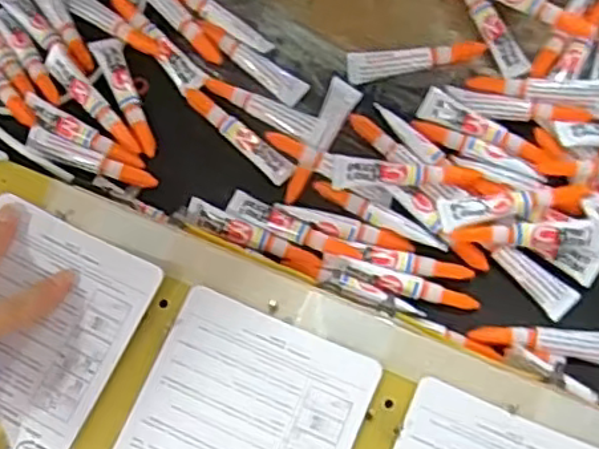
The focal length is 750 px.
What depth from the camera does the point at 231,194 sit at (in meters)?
0.472

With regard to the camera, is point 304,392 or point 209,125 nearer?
point 304,392

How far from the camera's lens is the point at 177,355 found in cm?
39.5

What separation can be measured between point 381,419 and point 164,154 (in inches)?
8.38

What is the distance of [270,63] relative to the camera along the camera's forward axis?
50.4 cm

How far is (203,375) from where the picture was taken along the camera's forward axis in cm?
39.3

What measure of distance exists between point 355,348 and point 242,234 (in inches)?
3.98

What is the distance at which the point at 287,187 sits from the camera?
18.63 inches

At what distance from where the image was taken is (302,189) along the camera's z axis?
1.555ft

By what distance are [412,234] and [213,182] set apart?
127 millimetres

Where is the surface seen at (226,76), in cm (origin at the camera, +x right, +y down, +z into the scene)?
(-4.9, -9.8, 50.1)

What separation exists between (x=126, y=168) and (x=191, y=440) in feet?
0.580

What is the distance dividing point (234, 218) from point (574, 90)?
229 millimetres

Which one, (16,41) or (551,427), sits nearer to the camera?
(551,427)

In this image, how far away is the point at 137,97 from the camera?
1.596 ft

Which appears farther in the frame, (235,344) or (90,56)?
(90,56)

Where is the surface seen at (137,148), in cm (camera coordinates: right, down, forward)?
(-10.4, -4.9, 47.4)

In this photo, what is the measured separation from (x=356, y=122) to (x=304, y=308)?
144 millimetres

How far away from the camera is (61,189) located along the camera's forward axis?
43.0 centimetres

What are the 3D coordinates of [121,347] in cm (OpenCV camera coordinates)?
(-9.5, 6.6, 39.0)

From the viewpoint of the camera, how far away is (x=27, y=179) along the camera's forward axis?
0.430m
